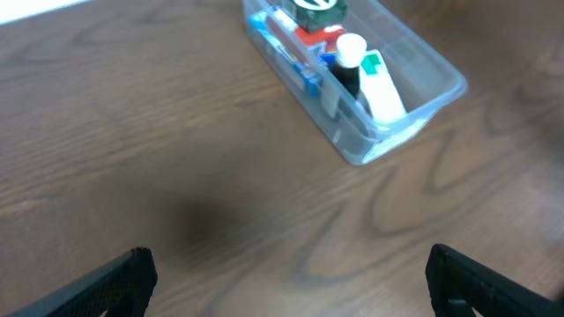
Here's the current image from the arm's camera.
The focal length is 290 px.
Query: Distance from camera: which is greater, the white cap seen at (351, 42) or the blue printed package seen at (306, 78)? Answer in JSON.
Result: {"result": "blue printed package"}
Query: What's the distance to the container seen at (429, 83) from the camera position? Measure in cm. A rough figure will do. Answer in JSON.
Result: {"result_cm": 34}
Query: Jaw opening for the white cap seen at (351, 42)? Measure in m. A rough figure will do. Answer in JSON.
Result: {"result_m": 0.03}
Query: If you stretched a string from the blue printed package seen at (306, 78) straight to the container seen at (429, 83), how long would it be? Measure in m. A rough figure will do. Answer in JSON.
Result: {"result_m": 0.15}
